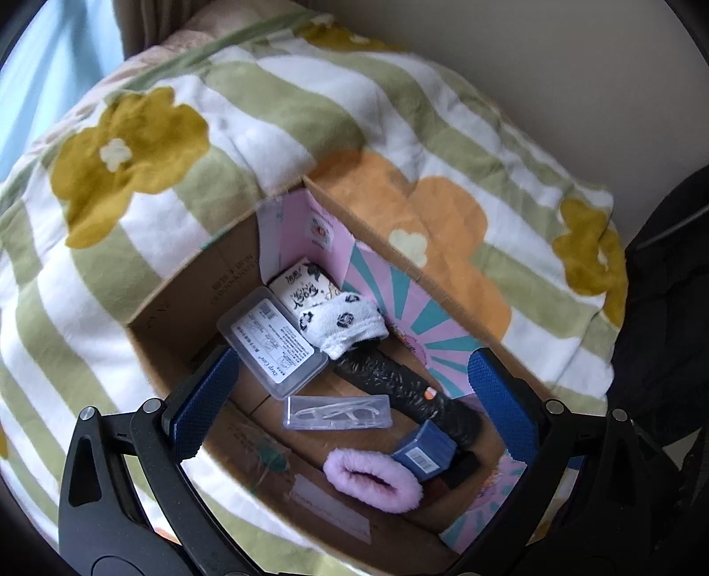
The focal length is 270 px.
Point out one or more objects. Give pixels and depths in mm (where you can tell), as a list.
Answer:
- tissue pack [305, 282]: 241 mm
- blue carton [424, 451]: 172 mm
- black roll [405, 390]: 215 mm
- clear case [274, 342]
- green-striped flower blanket [132, 147]

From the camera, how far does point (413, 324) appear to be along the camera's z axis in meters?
0.216

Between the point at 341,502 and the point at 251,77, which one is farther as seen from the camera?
the point at 251,77

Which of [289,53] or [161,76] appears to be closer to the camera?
[161,76]

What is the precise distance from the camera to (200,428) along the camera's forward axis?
7.1 cm

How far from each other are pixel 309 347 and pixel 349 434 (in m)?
0.090

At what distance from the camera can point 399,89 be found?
1.028 ft

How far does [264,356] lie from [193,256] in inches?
3.73

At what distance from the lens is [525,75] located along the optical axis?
396 millimetres

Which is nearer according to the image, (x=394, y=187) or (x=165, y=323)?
(x=165, y=323)

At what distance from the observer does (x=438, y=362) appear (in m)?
0.219

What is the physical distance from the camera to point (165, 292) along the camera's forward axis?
0.150 metres

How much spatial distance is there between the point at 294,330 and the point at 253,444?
9.8 cm

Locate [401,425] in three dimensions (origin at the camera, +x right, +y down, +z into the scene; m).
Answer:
(0.043, 0.140, 0.222)

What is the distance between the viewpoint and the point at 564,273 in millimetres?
300

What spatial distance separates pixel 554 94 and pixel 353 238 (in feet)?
2.013

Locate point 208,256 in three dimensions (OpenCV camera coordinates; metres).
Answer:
(-0.101, -0.012, 0.170)

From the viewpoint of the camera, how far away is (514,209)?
1.087ft
